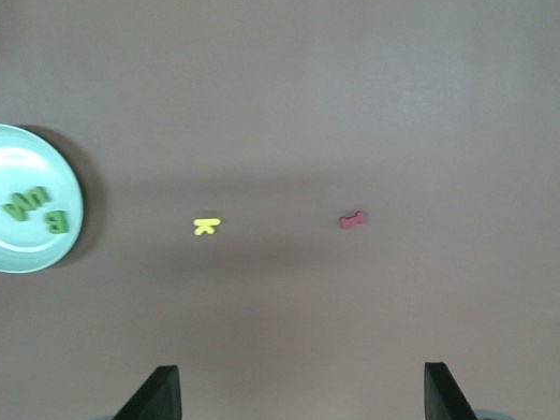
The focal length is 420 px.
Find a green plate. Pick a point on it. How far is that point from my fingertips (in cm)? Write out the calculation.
Where the fingertips would meet: pixel (303, 370), depth ≈ 16.4 cm
Green plate: pixel (33, 196), depth ≈ 55.2 cm
Forward = object depth - fingertip depth = 55.2 - 16.4 = 38.8 cm
Right of the fingertips ≈ -38.7 cm
Down from the fingertips ≈ -9.0 cm
Distance = sqrt(forward^2 + right^2 + down^2) = sqrt(38.8^2 + (-38.7)^2 + (-9.0)^2) = 55.5 cm
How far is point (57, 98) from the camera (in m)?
0.532
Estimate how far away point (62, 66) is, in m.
0.523
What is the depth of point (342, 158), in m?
0.543
